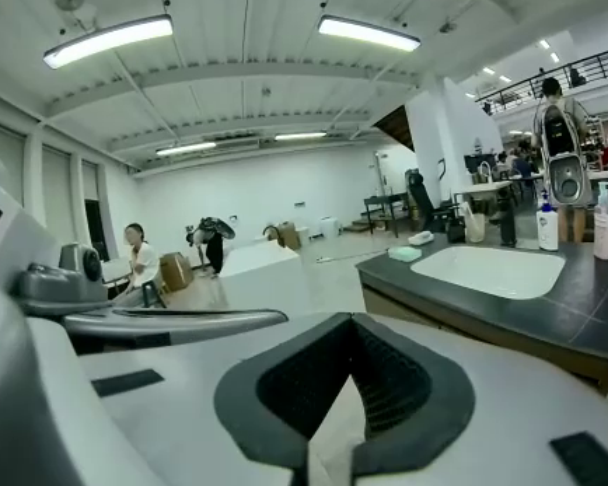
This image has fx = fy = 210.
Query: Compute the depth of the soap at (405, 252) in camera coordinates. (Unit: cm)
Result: 71.3 cm.
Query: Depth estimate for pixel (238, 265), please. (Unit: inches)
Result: Estimated at 88.1 in.
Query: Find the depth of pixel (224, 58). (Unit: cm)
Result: Pixel (224, 58) sits about 194.4 cm away.
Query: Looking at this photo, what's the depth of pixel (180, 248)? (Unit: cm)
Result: Maybe 521.7 cm.
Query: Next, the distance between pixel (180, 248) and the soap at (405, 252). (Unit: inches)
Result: Straight line: 224.1 in.
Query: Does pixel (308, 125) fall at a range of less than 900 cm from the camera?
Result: Yes
